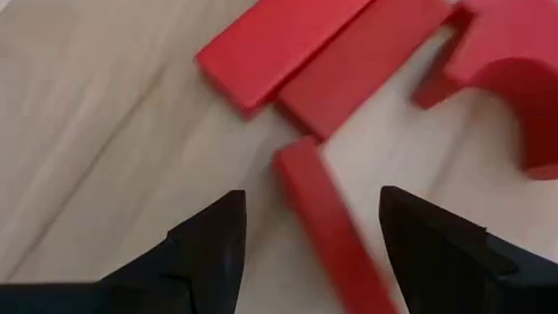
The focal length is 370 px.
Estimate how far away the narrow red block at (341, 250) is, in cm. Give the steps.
Real span ≈ 1.5 cm
Edge pixels: (320, 261), (362, 240)
Apparent span = √((362 - 320)² + (261 - 240)²) = 47 px
Distance from the camera = focal length × real span / apparent span = 370 × 1.5 / 47 = 11.8 cm
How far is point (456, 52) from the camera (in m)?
0.13
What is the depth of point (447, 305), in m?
0.07
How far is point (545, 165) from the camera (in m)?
0.13
